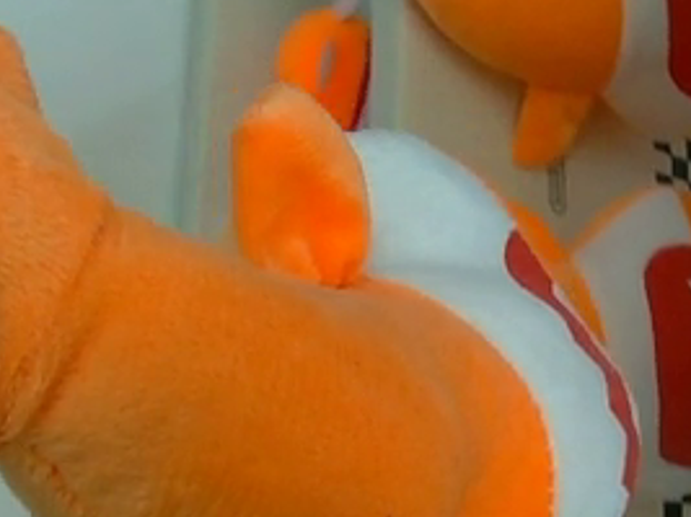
<question>i need the depth for the point at (x=459, y=373)
Roughly is fine. Answer in a sentence.</question>
<answer>It's roughly 13 cm from the lens.</answer>
<question>i need the depth for the point at (x=319, y=495)
Roughly is fine. Answer in a sentence.</question>
<answer>The camera is 10 cm from the point at (x=319, y=495).</answer>
<question>Is it more than 42 cm from the camera to the point at (x=412, y=189)? Yes or no?</question>
<answer>No.</answer>
<question>Is the point at (x=436, y=448) less than 20 cm from the camera? Yes or no?</question>
<answer>Yes.</answer>
